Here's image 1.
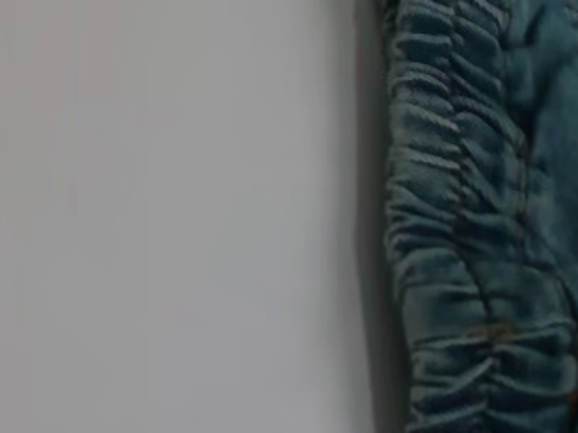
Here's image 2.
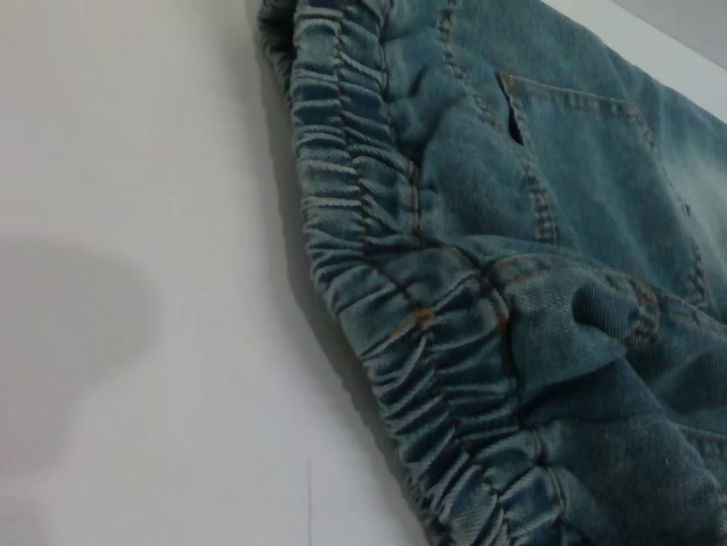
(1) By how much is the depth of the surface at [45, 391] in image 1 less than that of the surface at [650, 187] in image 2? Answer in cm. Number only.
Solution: 15.2
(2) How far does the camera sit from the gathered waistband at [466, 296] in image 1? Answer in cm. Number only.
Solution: 26.2
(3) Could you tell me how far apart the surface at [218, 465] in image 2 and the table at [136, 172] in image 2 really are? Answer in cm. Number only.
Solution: 8.9
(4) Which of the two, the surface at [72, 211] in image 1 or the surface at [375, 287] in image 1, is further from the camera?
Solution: surface at [375, 287] in image 1
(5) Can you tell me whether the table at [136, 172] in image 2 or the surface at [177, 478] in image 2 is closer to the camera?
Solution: surface at [177, 478] in image 2
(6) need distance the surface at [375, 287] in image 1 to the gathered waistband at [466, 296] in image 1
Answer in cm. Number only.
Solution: 2.2
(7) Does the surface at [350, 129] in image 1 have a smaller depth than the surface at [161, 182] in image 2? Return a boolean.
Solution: False
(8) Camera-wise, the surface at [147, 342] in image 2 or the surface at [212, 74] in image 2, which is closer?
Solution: surface at [147, 342] in image 2
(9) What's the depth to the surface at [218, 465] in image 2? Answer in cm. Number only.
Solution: 18.8
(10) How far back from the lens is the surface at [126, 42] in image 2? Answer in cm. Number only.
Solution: 22.4
